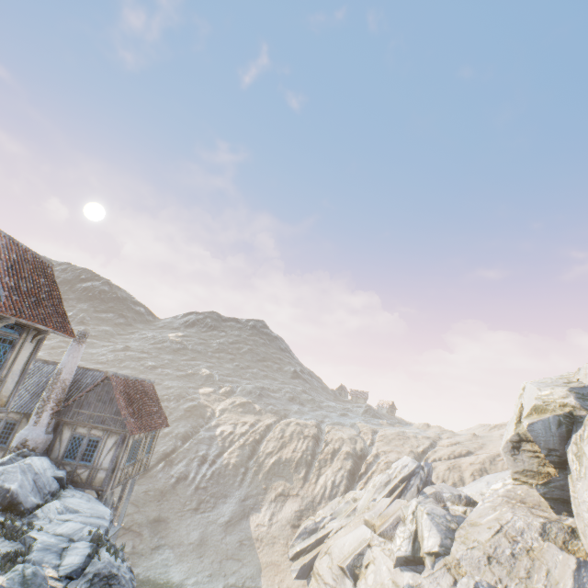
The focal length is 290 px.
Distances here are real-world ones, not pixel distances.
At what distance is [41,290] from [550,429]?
3149cm

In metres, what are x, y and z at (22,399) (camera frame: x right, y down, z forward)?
(-16.39, 6.35, 17.75)

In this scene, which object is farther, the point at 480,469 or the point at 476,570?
the point at 480,469

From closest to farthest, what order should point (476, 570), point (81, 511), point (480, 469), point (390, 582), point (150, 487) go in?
point (81, 511) < point (476, 570) < point (390, 582) < point (150, 487) < point (480, 469)

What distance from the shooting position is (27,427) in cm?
1616

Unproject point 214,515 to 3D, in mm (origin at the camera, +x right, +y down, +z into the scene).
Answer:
(-9182, 25636, 33969)

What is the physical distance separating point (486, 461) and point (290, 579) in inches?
1243

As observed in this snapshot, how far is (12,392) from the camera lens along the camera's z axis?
408 inches

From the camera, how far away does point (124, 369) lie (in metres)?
67.6

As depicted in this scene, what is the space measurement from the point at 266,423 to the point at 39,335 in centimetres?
5163

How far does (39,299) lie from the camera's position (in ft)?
36.8

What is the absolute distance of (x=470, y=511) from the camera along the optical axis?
24672 millimetres

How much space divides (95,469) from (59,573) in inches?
343

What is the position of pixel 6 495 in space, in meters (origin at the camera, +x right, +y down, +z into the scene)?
(-11.51, 8.09, 11.79)

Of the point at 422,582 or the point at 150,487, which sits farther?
the point at 150,487

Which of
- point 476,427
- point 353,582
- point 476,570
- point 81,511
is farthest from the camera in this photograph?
point 476,427

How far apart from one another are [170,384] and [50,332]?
6058 centimetres

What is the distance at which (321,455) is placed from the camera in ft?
154

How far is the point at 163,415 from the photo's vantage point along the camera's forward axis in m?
23.3

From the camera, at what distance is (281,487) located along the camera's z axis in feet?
131

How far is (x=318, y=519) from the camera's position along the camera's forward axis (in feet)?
110

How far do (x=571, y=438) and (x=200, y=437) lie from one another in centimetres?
4547

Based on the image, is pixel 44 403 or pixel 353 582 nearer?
pixel 44 403
